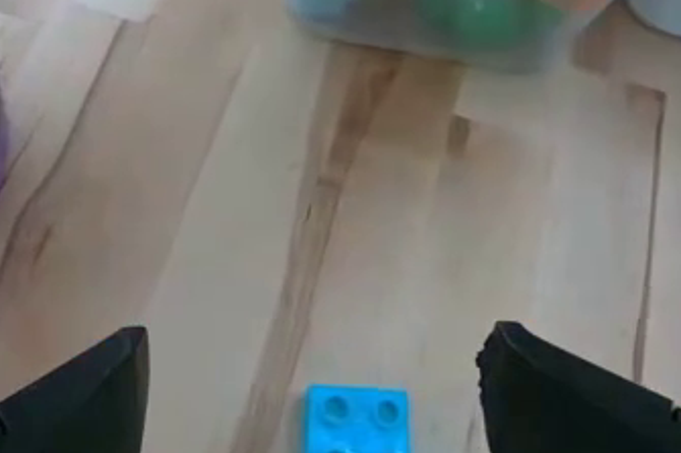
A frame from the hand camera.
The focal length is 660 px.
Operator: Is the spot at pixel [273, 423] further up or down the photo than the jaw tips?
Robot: In the photo, the spot at pixel [273, 423] appears further down.
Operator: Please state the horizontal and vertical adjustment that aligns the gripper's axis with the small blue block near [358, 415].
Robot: It's 0.022 m to the right and 0.066 m down in the gripper's frame.
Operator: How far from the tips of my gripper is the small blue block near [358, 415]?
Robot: Estimated at 0.103 m.
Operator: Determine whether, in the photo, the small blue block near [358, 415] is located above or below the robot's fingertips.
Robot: In the photo, the small blue block near [358, 415] is below the robot's fingertips.
